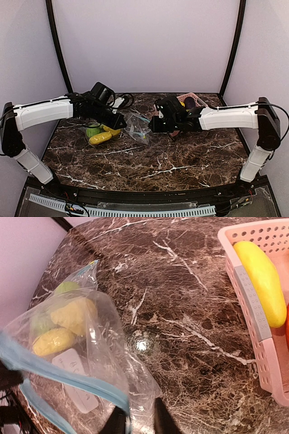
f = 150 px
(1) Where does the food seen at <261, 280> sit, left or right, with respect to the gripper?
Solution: right
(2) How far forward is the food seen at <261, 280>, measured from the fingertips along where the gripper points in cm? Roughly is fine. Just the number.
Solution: 8
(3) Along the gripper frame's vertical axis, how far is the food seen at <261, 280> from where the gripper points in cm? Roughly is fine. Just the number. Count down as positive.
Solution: -8
